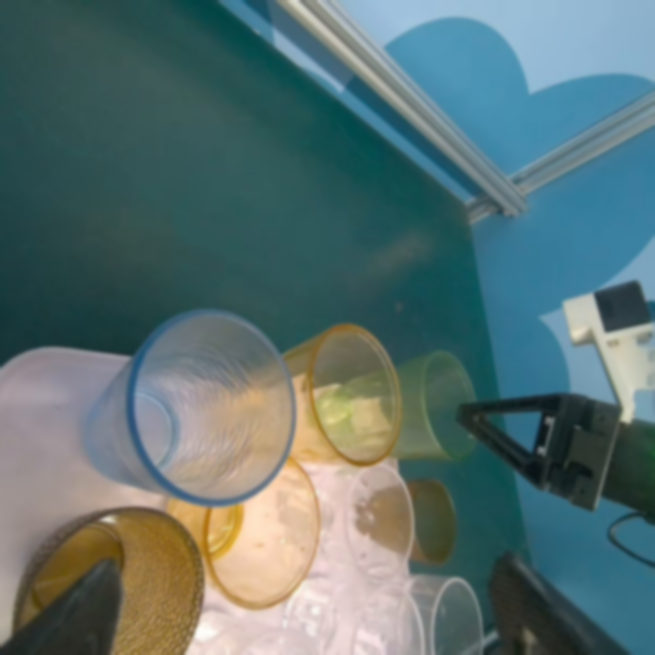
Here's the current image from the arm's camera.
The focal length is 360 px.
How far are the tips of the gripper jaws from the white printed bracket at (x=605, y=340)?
26.5 cm
